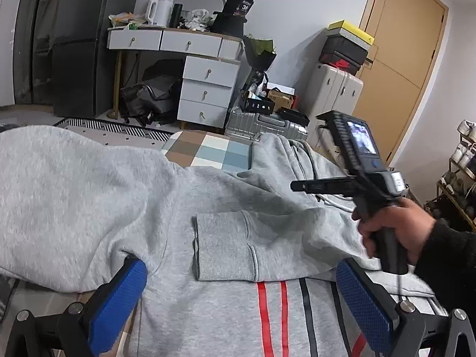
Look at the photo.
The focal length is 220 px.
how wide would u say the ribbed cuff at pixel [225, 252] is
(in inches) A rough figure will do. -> 3 in
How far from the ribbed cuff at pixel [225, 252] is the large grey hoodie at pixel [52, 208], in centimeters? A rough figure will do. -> 22 cm
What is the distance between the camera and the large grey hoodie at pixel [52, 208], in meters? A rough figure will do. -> 0.16 m
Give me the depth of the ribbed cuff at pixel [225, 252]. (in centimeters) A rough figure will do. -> 29 cm
